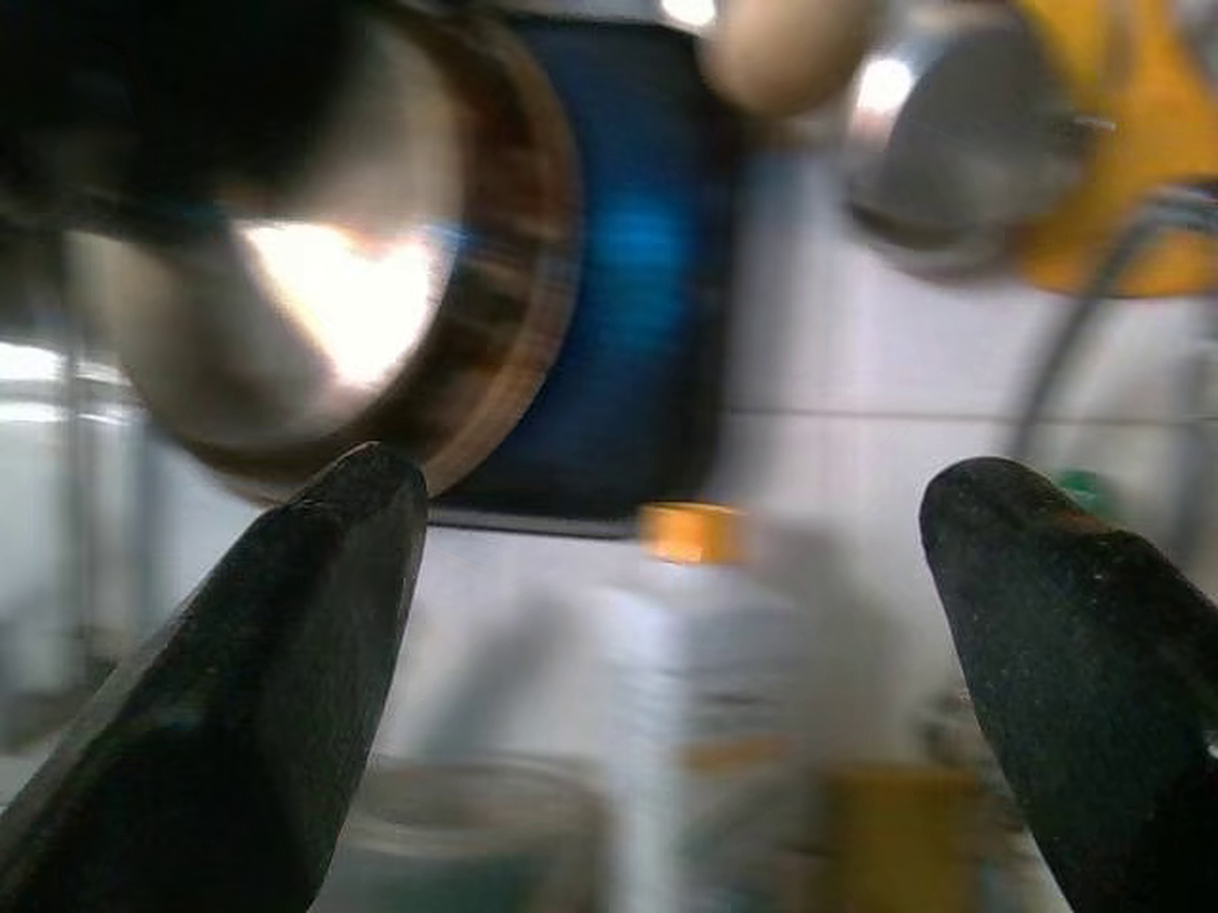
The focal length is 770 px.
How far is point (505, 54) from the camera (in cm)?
36.2
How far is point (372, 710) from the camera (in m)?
0.083
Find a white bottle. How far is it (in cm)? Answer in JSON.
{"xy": [699, 641], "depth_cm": 31.4}
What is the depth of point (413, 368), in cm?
33.2
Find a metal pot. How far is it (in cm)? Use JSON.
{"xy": [373, 293], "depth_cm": 33.4}
